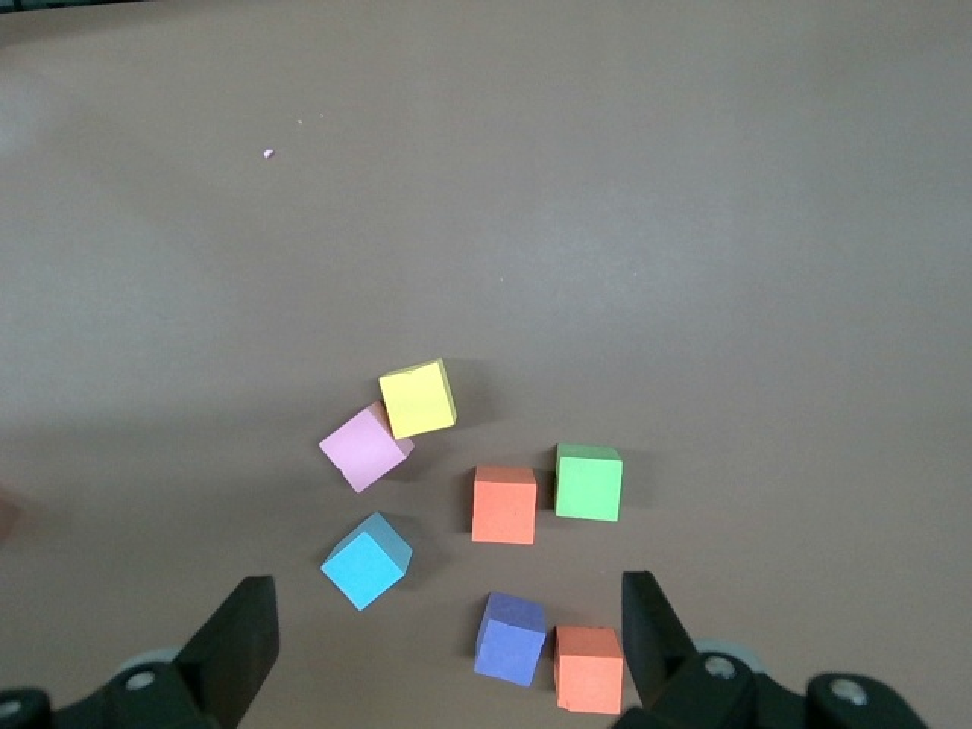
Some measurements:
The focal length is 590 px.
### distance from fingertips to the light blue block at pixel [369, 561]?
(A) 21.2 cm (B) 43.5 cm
B

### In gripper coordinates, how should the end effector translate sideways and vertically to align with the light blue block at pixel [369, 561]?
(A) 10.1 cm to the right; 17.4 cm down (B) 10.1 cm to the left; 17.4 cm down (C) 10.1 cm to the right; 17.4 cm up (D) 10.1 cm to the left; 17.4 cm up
B

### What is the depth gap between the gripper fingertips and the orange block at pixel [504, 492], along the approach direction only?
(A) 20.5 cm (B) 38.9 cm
B

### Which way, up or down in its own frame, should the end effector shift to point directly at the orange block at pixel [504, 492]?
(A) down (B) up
A

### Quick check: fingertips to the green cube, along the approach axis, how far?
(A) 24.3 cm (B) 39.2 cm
B

